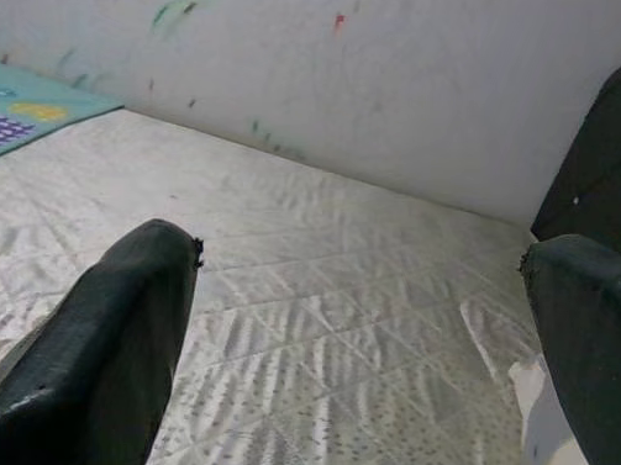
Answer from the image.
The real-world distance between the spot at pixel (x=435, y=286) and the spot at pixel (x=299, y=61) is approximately 69 centimeters.
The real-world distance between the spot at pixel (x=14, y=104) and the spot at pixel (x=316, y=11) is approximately 73 centimeters.
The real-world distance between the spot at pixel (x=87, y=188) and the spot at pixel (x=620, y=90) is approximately 117 centimeters.
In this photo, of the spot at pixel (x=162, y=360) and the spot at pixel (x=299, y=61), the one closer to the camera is the spot at pixel (x=162, y=360).
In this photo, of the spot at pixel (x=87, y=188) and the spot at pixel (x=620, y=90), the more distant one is the spot at pixel (x=620, y=90).
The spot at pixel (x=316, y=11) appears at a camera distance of 124 centimeters.
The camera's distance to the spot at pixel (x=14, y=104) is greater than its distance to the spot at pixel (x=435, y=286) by 19 centimeters.
